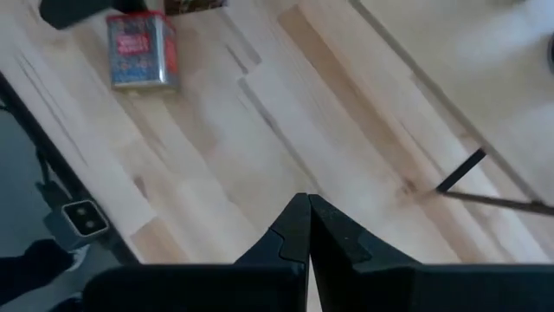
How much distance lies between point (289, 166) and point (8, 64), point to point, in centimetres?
The distance is about 38.3 cm.

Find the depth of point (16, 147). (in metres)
Roughly 0.351 m.

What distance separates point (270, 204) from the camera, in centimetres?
Point (270, 204) sits about 34.5 cm away.

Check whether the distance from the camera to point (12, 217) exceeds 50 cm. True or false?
False.

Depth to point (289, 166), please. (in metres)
Around 0.345 m.

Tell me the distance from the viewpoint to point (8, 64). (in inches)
I'd say 14.0 in.

